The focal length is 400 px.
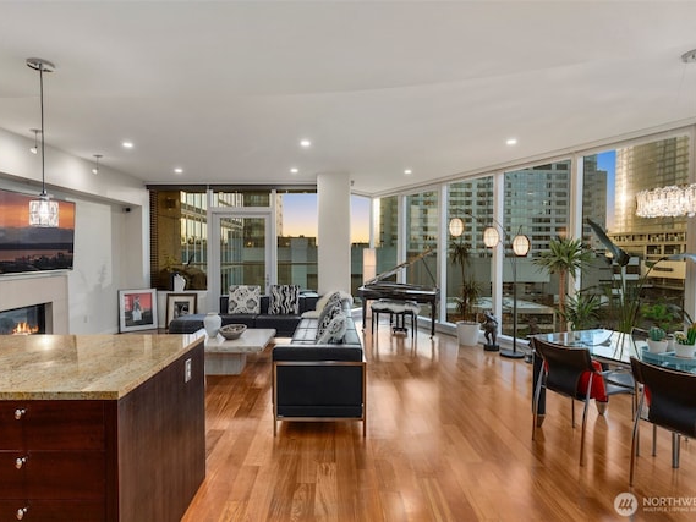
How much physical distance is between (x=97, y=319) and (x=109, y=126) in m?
3.79

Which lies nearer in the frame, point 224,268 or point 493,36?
point 493,36

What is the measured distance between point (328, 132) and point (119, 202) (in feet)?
15.0

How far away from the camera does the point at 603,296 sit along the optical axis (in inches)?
203

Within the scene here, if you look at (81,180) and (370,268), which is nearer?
(81,180)

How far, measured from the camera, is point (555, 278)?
18.9 feet

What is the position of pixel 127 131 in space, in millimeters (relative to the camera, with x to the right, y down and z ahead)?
(-2539, -1494, 4472)

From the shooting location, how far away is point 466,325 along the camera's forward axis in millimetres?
6340

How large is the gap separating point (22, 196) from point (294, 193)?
14.4 feet

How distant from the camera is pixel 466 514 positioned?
7.60 feet

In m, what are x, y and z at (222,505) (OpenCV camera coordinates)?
(-0.76, 1.47, 2.35)

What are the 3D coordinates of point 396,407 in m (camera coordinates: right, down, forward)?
(0.47, 1.42, 3.84)

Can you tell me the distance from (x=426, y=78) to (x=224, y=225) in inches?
242

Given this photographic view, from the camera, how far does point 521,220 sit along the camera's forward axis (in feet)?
20.3

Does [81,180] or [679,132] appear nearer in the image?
[679,132]

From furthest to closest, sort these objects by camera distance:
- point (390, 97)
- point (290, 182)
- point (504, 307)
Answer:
1. point (290, 182)
2. point (504, 307)
3. point (390, 97)

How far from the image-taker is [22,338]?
2453 mm

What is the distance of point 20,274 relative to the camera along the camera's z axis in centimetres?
486

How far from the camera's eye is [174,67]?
2360 mm

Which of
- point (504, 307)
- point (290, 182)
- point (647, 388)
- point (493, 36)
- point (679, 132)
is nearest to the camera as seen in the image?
point (493, 36)

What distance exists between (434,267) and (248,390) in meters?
4.47

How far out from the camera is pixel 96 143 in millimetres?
4957

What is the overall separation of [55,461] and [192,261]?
266 inches
